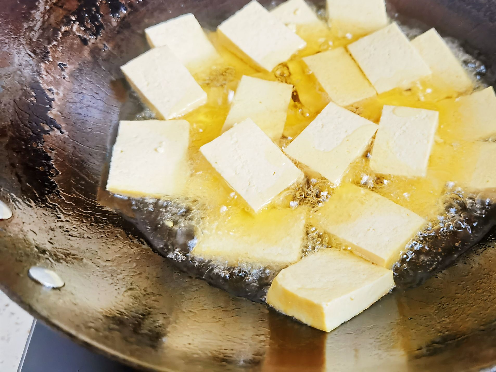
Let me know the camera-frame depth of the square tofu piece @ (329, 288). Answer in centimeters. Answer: About 24.3 cm.
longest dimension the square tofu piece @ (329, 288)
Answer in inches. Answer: It comes to about 2.1 in.
